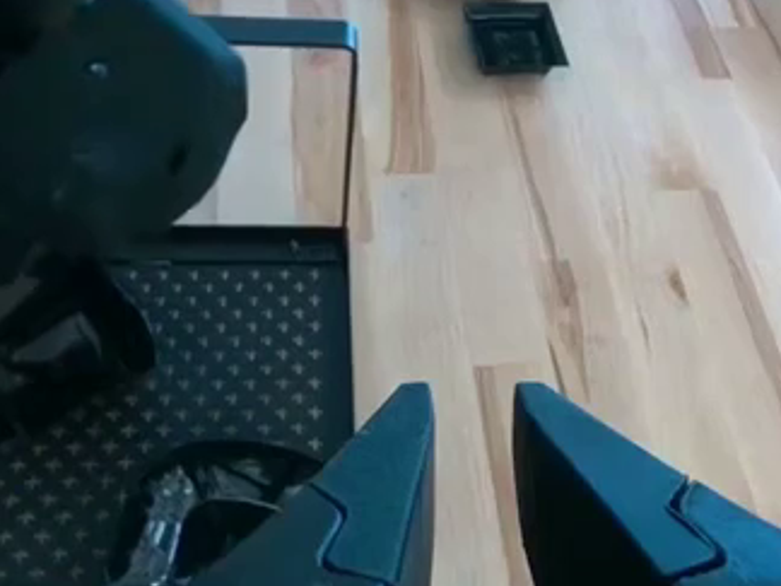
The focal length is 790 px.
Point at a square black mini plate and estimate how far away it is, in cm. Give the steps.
Location: (519, 47)
Endpoints: (471, 38), (558, 38)
Apparent span = 558 - 471 = 87 px
Actual span: about 5.9 cm
Distance from the camera = focal length * actual span / apparent span = 790 * 5.9 / 87 = 53.6 cm
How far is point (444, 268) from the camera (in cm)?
44.1
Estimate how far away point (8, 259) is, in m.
0.27
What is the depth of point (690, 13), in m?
0.58
